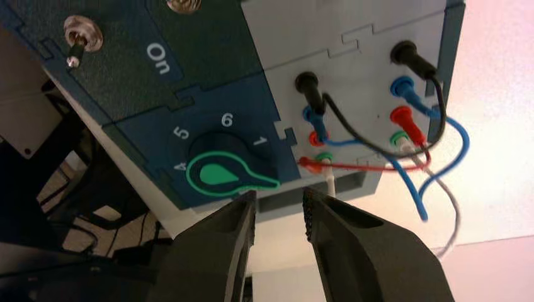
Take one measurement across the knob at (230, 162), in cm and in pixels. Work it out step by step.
Physical size ≈ 5.8 cm
Opposite edges: (186, 169), (264, 157)
Size in pixels = √((264 − 186)² + (169 − 157)²) = 79 px
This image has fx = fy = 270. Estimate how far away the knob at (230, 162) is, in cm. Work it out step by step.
Depth = focal length × physical size ÷ size in pixels = 270 × 5.8 ÷ 79 = 19.8 cm
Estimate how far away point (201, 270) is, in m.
0.070
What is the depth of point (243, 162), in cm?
17.7
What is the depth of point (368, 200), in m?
0.411
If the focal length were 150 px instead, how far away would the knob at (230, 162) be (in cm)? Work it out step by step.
Depth = focal length × physical size ÷ size in pixels = 150 × 5.8 ÷ 79 = 11.0 cm
